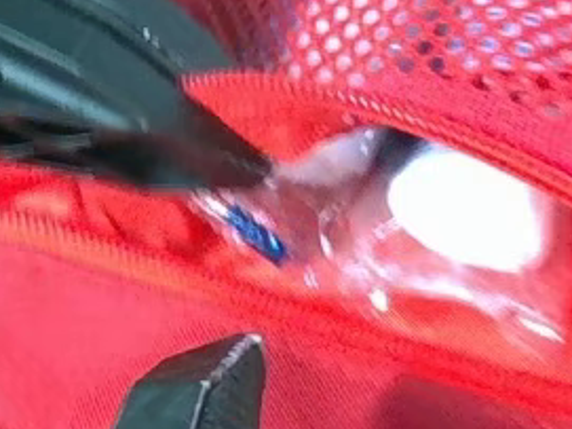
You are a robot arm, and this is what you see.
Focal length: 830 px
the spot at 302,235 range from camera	14.6 cm
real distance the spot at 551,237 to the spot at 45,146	8.1 cm
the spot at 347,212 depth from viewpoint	14.4 cm
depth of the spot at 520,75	13.3 cm
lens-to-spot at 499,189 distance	13.1 cm
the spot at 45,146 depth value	12.9 cm
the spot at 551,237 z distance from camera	13.3 cm
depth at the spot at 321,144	13.4 cm
